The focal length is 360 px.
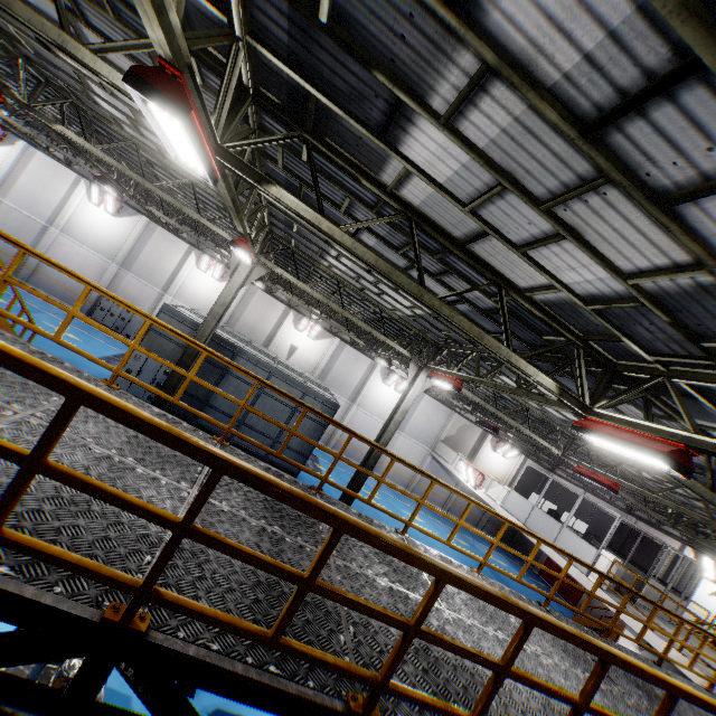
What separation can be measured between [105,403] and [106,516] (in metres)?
1.70

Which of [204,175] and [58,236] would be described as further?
[58,236]

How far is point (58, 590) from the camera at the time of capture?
7.96 ft

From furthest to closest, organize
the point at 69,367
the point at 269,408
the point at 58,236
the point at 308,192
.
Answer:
1. the point at 58,236
2. the point at 269,408
3. the point at 308,192
4. the point at 69,367

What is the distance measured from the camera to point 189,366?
12094mm

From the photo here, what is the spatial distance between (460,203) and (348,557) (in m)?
5.13

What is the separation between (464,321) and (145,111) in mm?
4945

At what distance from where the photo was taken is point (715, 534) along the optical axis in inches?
710

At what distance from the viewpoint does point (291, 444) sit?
18812 millimetres

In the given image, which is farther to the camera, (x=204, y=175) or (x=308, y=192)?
(x=308, y=192)

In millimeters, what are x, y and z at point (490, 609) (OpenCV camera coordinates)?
(2322, 4398, 6270)

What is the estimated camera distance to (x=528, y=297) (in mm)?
6137

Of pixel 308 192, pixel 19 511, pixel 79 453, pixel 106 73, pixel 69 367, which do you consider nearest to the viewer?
pixel 19 511

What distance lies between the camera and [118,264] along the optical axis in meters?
24.7

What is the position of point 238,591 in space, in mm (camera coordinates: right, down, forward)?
(-1110, 2174, 3336)

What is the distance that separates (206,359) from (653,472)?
64.5 ft

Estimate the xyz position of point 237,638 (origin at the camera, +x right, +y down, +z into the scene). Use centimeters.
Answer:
(-96, 224, 287)

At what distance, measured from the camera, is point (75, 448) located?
391cm

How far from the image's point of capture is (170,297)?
83.9 ft

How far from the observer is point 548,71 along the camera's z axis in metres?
2.68

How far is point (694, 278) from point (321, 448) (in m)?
5.68

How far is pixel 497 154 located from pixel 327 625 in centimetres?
509

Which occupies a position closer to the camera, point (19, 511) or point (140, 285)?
point (19, 511)
